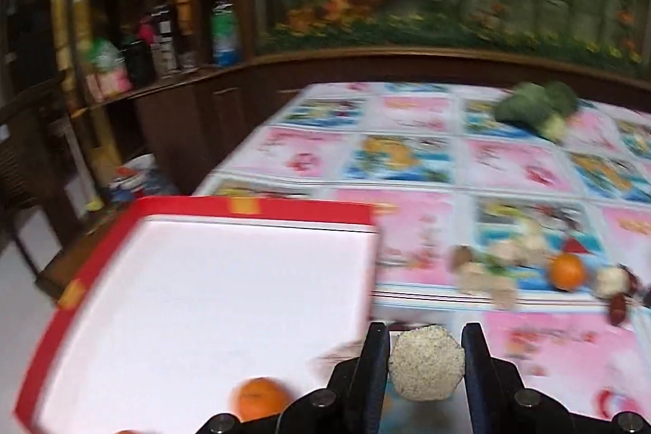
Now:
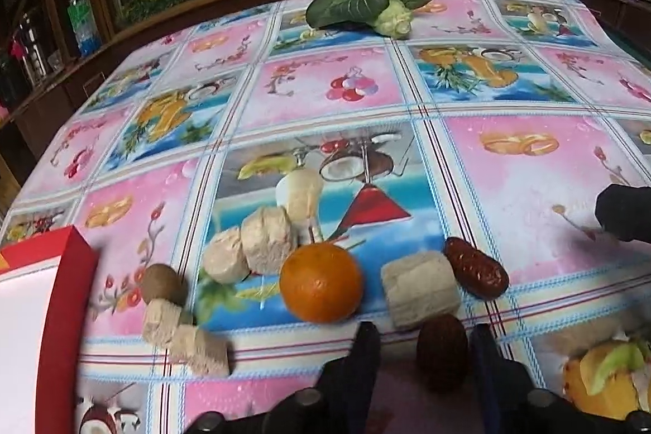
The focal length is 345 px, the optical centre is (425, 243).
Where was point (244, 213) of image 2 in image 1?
[500, 234]
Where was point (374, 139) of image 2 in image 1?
[565, 211]
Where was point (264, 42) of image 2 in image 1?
[457, 120]
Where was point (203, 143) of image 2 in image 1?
[449, 185]
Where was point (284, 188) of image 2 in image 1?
[522, 226]
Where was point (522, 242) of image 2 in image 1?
[643, 274]
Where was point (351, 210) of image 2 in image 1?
[564, 245]
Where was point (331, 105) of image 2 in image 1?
[533, 184]
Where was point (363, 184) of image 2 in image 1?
[566, 234]
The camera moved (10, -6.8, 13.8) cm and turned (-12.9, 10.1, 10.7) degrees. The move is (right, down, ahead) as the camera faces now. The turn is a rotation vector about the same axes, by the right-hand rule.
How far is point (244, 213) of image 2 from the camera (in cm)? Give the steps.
Match in image 1: (500, 234)
Lens distortion: too large to triangulate
Estimated depth ~ 16.3 cm
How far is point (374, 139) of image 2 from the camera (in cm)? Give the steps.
Match in image 1: (565, 211)
Lens distortion: too large to triangulate
Estimated depth ~ 19.9 cm
